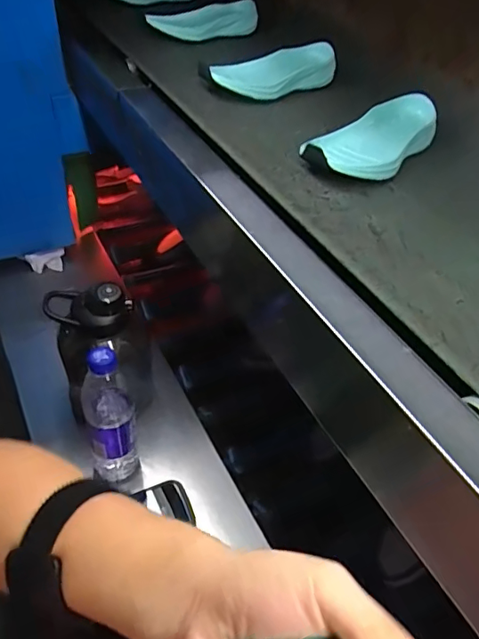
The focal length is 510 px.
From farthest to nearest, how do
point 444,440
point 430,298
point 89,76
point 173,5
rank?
point 173,5, point 89,76, point 430,298, point 444,440

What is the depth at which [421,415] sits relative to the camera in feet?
1.019

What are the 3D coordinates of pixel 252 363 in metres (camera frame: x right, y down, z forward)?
(0.022, 0.075, 0.860)

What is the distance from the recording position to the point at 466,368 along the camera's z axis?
0.347 metres

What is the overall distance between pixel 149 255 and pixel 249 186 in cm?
73.6

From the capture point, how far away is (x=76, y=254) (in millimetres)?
1090

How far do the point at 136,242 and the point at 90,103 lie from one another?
0.385m

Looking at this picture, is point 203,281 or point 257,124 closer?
point 257,124

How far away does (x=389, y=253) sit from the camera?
17.22 inches

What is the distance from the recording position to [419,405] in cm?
31.7

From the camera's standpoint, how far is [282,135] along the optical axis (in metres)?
0.593

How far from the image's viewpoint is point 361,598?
18.9 centimetres

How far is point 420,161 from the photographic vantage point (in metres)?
0.583

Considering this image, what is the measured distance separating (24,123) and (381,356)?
2.930 feet

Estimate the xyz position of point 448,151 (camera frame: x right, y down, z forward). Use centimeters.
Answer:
(26.4, -21.2, 64.1)

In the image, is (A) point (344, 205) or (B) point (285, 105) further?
(B) point (285, 105)

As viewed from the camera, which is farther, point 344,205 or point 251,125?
point 251,125

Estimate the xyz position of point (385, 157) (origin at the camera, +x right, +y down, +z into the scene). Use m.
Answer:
(0.148, -0.164, 0.515)

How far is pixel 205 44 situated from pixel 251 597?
822 mm

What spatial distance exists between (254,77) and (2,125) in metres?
0.649

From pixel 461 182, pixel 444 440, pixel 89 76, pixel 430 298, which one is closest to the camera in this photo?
pixel 444 440

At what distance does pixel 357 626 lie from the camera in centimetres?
18.0

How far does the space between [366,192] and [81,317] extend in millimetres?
384
